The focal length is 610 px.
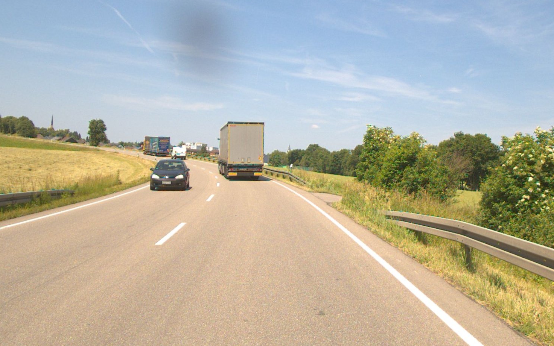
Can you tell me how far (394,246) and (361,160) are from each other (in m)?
25.2

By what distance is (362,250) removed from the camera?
34.6 ft

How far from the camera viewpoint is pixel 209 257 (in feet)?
32.2

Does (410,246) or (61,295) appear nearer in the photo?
(61,295)

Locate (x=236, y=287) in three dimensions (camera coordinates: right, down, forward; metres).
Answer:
(-0.50, 1.35, 7.62)

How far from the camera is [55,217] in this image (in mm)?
16803

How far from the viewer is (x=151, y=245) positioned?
1134 cm

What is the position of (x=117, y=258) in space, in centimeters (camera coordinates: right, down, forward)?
(-251, 129, 974)

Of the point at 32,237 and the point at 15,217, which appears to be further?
the point at 15,217

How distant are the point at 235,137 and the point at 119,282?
113ft

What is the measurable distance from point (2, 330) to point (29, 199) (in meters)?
13.9

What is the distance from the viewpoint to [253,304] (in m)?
6.60

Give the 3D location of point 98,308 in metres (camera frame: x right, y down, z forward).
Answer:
(-1.85, 1.34, 6.43)

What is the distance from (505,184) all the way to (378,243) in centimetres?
920

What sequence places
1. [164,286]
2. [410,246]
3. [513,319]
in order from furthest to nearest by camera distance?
[410,246], [164,286], [513,319]

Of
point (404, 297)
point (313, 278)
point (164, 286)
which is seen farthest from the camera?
point (313, 278)

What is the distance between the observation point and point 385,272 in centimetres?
844

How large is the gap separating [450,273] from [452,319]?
2589 millimetres

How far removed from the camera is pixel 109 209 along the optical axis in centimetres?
1934

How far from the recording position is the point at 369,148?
35.4 meters

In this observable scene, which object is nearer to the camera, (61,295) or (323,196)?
(61,295)

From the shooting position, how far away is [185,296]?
7035 millimetres

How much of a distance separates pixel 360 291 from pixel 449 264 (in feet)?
7.09
